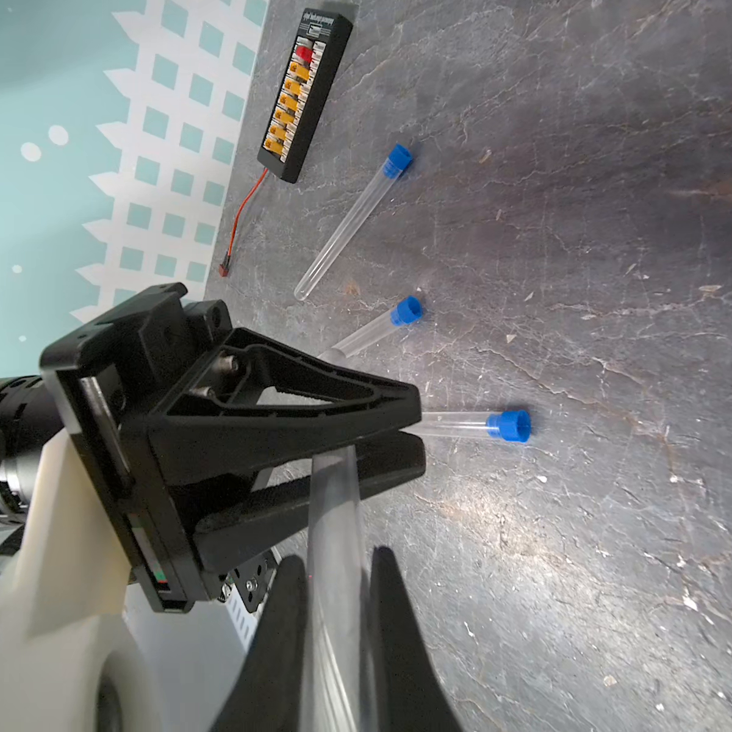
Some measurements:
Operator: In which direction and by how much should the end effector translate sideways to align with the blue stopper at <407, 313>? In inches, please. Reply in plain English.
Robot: From here, 2.2in right.
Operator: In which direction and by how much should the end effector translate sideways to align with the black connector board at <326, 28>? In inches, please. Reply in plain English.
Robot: From here, 0.2in left.
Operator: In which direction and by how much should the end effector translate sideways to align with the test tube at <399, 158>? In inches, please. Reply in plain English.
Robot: From here, 2.0in right.
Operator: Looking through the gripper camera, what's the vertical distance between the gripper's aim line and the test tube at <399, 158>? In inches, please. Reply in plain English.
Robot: That's 2.9in up, gripper frame.
